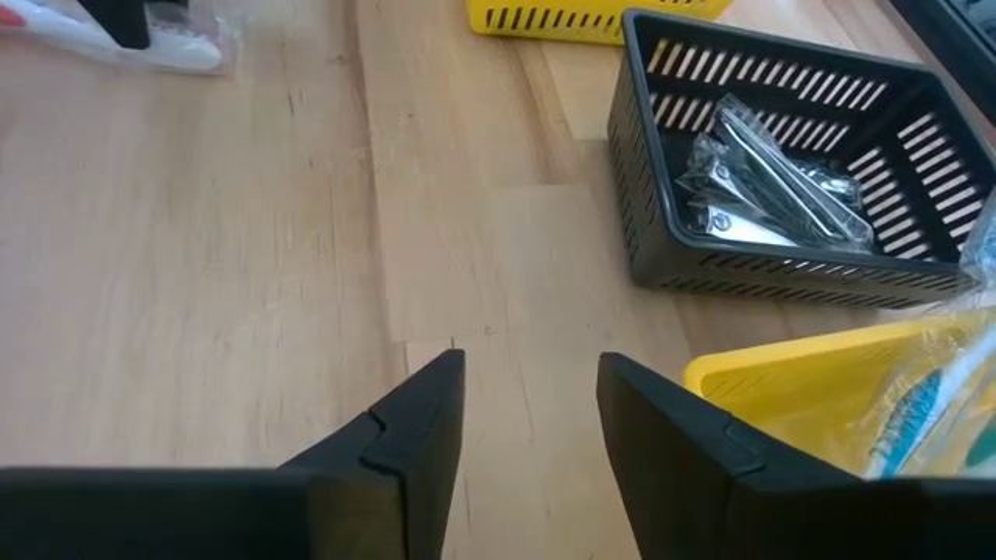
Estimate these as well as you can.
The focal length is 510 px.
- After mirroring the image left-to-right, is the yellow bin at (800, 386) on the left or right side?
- Left
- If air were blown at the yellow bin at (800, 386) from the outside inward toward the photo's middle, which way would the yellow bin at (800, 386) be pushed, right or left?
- Left
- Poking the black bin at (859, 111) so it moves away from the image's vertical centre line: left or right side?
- Left
